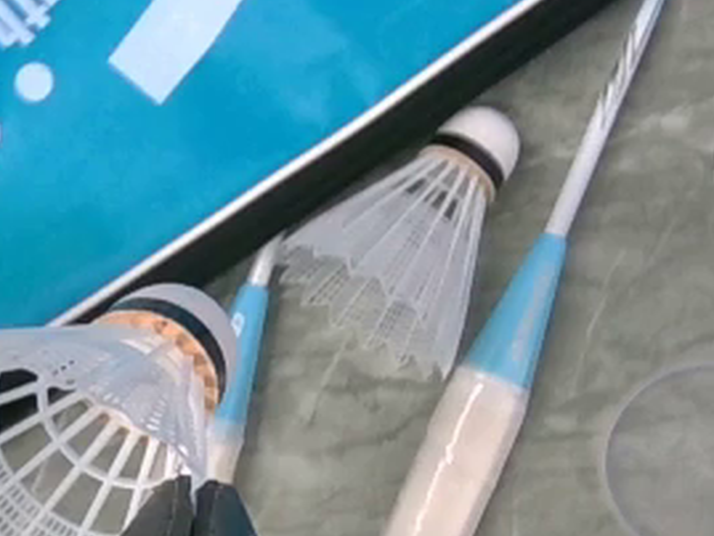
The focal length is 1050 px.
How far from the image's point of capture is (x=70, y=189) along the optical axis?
32.6cm

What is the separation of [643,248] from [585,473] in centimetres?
7.5

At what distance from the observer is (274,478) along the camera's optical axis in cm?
34.4

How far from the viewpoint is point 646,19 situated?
1.105 ft

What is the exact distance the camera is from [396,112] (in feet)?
1.035

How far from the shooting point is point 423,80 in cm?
31.5

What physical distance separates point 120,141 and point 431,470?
0.141 meters

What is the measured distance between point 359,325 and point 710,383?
0.113 m

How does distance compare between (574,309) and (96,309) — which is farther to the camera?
(574,309)

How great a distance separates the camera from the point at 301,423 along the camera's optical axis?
345 mm

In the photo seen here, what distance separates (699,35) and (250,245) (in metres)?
0.158

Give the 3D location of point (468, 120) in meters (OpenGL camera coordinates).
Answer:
(0.033, 0.044, -0.328)

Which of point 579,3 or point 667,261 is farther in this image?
point 667,261

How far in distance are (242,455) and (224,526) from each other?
9.02 inches

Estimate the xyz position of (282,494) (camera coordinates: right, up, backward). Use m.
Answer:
(-0.025, -0.076, -0.343)

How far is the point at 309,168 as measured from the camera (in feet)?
1.033

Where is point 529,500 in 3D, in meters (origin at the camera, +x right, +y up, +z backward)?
(0.056, -0.076, -0.343)

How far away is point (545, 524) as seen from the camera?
0.343 m

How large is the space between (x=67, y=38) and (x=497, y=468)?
0.192 m

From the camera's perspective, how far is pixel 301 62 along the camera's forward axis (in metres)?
0.320

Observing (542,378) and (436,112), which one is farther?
(542,378)
